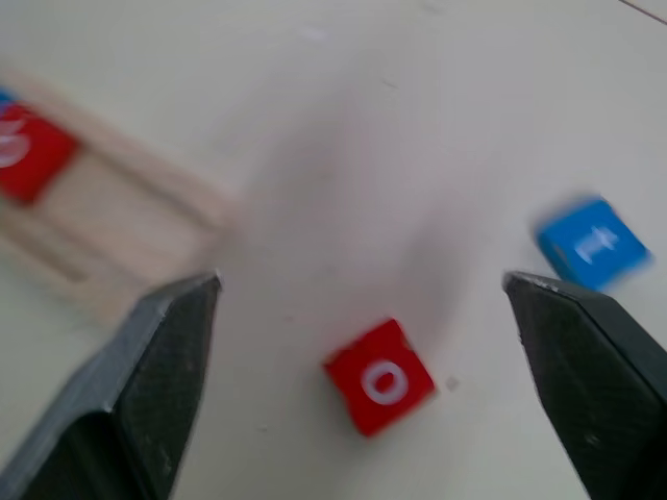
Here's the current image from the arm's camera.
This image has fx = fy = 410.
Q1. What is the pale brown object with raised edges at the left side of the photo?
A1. It appears to be a wooden tray.

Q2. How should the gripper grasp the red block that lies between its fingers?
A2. The gripper should be aligned with two opposite sides of the block and closed gently to hold it securely.

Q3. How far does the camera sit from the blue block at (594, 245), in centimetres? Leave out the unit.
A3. 15.3

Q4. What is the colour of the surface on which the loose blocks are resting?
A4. The surface is off-white.

